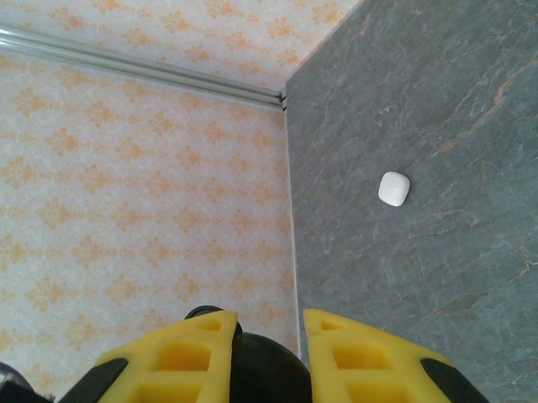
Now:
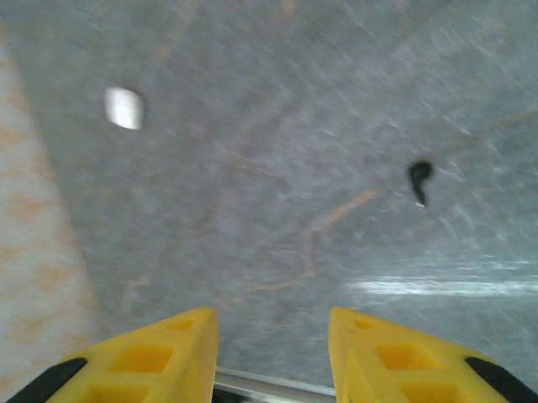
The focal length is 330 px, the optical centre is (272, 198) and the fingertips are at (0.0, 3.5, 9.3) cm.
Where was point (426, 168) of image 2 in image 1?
out of view
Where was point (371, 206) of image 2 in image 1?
out of view
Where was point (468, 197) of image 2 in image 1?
out of view
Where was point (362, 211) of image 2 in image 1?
out of view
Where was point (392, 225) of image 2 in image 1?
out of view
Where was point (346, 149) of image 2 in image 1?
out of view
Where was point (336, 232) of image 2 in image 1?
out of view
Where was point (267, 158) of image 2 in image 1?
out of view
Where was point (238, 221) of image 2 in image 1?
[509, 315]
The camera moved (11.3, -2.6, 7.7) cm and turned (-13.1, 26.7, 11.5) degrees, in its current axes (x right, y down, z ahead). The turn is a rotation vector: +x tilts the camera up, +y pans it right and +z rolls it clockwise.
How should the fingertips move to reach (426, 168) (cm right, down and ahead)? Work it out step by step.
Same point in image 1: out of view, so can't triangulate
Estimated depth ~ 23.5 cm
Right of the camera = (x - centre x) * depth / focal length = (426 - 272) * 23.5 / 330 = 11.0 cm
Down from the camera = (y - centre y) * depth / focal length = (168 - 198) * 23.5 / 330 = -2.1 cm
From the fingertips = (right, down, depth) - fingertips = (11.0, -2.1, 23.5) - (0.0, 3.5, 9.3) = (11.0, -5.6, 14.2) cm
Would closing now pinch that exact spot? no
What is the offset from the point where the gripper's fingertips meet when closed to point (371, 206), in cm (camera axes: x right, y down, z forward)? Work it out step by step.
Same point in image 1: out of view, so can't triangulate
Estimated depth ~ 26.5 cm
Right of the camera = (x - centre x) * depth / focal length = (371 - 272) * 26.5 / 330 = 8.0 cm
Down from the camera = (y - centre y) * depth / focal length = (206 - 198) * 26.5 / 330 = 0.6 cm
From the fingertips = (right, down, depth) - fingertips = (8.0, 0.6, 26.5) - (0.0, 3.5, 9.3) = (8.0, -2.9, 17.2) cm
Would closing now pinch that exact spot? no
